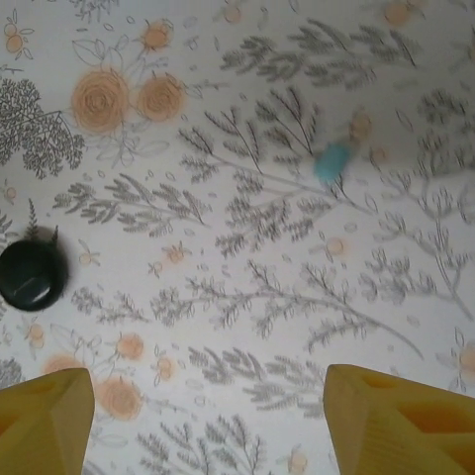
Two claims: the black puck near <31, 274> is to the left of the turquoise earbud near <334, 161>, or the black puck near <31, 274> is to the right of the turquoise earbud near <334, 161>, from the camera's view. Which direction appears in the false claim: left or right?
right
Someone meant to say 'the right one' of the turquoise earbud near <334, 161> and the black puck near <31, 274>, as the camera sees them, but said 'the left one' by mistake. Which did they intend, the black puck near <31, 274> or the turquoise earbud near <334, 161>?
the turquoise earbud
